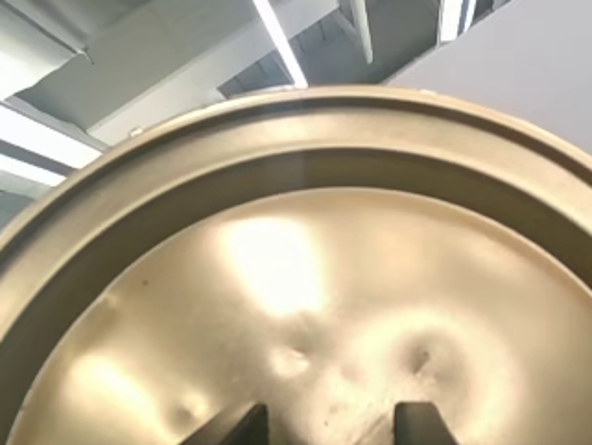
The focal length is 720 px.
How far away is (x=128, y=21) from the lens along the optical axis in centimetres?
29.9

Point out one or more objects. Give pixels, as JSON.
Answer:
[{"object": "gold lid", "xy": [360, 292]}]

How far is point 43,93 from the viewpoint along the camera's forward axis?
1.012 ft

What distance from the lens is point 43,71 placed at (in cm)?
30.1

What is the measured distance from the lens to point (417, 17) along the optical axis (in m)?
0.362

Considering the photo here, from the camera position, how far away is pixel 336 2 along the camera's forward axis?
32.9 centimetres
